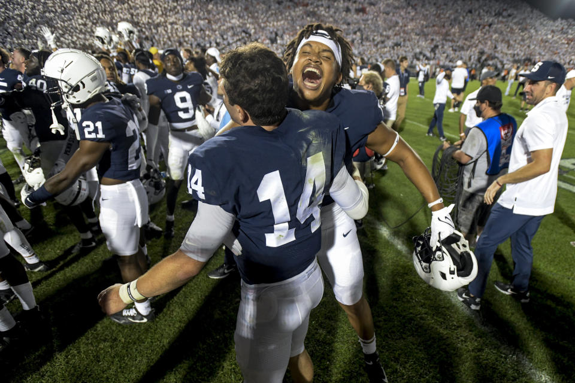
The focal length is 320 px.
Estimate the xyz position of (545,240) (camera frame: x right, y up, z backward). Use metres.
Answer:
(3.53, -0.67, -4.36)

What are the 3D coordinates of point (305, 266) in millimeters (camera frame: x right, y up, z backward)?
(92, -376, -1608)

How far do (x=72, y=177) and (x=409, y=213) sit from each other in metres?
4.41

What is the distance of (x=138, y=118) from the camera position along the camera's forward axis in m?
3.94

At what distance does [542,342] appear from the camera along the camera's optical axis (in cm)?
277

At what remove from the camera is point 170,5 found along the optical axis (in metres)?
27.8

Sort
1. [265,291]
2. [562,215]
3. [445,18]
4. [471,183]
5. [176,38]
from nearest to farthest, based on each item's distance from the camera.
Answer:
[265,291] → [471,183] → [562,215] → [176,38] → [445,18]

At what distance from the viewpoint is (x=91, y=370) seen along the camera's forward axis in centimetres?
252

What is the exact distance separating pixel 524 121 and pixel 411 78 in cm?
2949

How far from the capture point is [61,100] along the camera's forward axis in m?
2.55

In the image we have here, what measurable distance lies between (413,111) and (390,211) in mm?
9862

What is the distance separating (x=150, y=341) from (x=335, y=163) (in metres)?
2.37

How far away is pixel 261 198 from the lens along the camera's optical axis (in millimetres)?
1274

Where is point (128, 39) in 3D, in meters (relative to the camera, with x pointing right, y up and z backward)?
(-5.65, 5.40, -11.33)

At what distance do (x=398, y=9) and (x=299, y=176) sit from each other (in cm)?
4737

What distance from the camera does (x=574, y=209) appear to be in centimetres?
531

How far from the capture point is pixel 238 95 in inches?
50.4

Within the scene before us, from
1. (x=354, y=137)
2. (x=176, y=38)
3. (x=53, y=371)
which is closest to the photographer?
(x=354, y=137)

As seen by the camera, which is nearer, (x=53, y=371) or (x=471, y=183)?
(x=53, y=371)

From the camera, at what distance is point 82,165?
237 centimetres

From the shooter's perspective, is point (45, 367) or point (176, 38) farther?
point (176, 38)

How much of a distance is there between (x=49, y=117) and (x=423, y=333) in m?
5.04

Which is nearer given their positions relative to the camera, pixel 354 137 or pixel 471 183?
pixel 354 137
